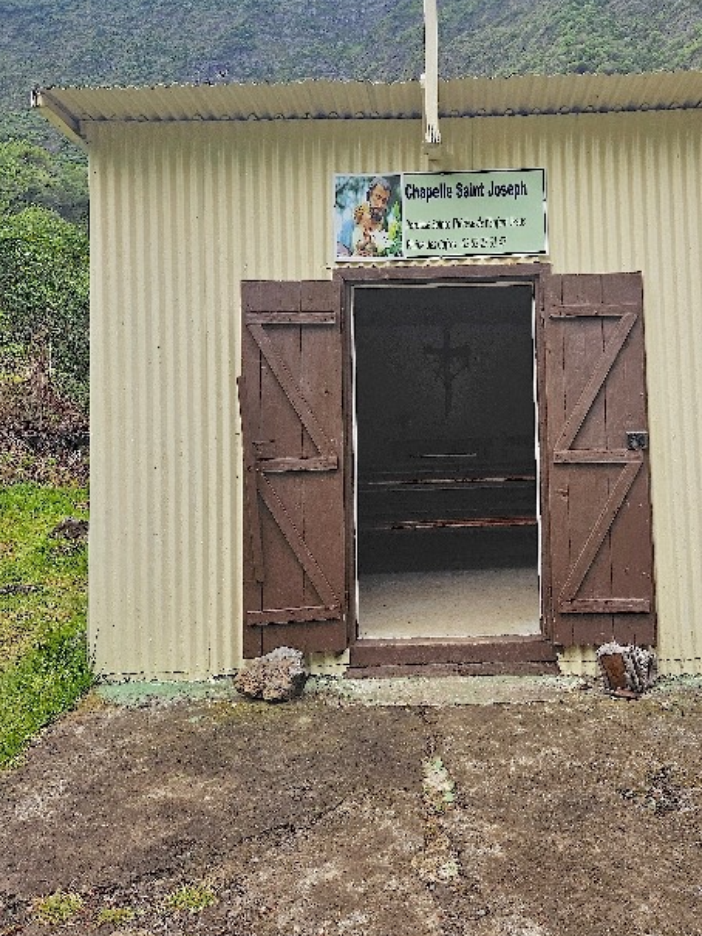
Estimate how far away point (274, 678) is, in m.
4.81
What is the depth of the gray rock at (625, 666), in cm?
483.6
